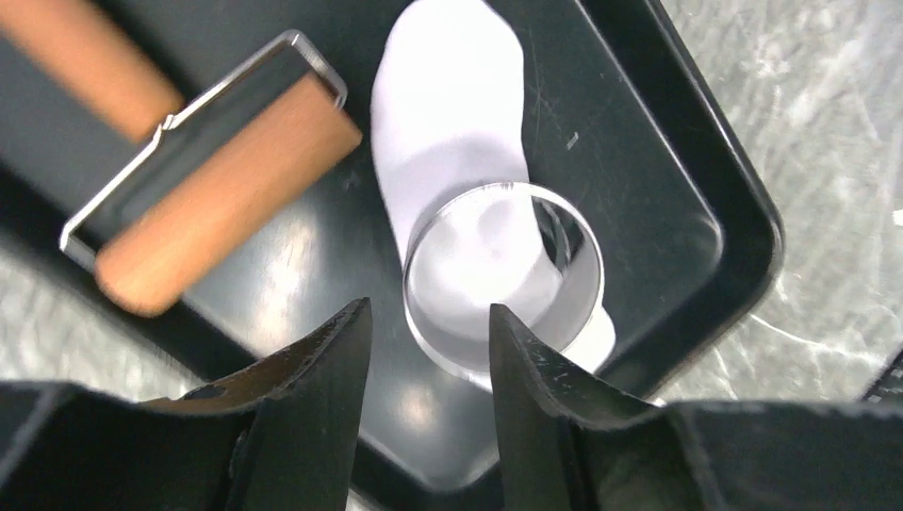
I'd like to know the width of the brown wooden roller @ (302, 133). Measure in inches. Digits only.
1.1
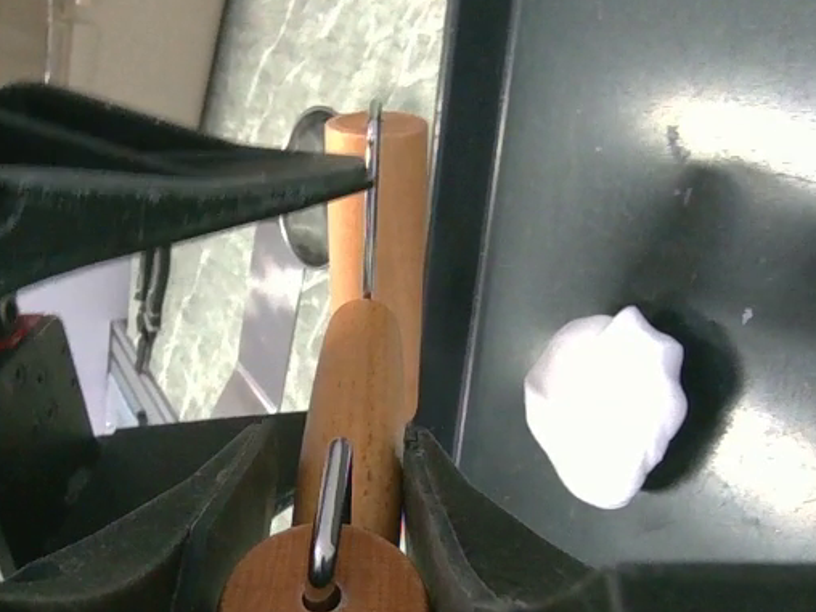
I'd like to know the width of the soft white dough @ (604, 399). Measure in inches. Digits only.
2.1
